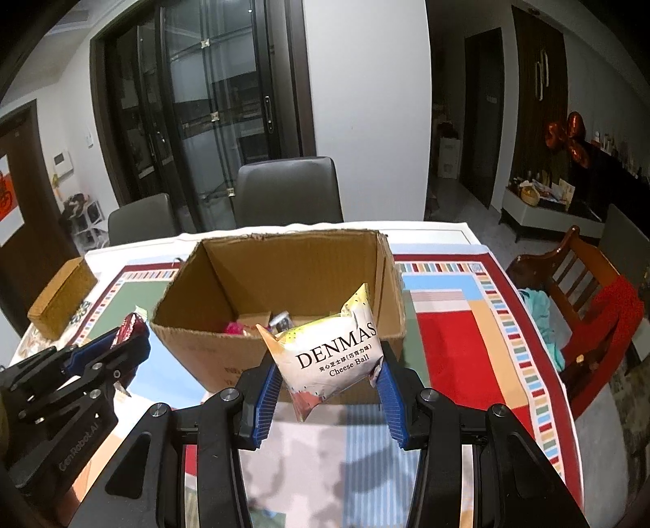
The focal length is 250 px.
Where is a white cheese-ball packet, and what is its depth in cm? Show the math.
Pixel: (323, 356)
Edges: (280, 372), (377, 335)
Apparent size = sqrt((377 - 280)^2 + (372 - 335)^2) = 104 px
Actual size: about 4.2 cm
Depth = focal length * actual size / apparent size = 250 * 4.2 / 104 = 10.1 cm
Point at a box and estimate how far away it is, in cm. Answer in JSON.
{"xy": [305, 273], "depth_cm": 32.1}
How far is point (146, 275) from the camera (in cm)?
51.9
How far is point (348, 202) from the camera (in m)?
1.337
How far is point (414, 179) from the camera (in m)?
1.218
